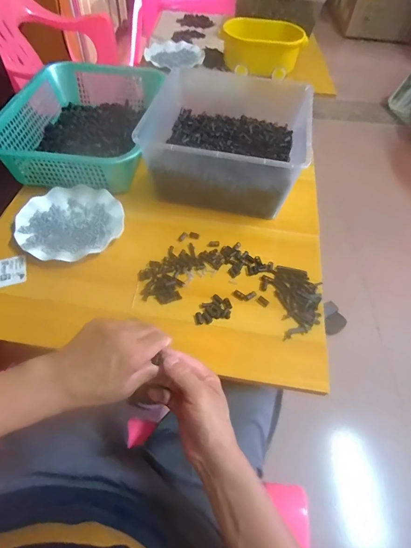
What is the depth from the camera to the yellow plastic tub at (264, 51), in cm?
97.6
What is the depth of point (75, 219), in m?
0.604
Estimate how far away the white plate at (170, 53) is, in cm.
107.1
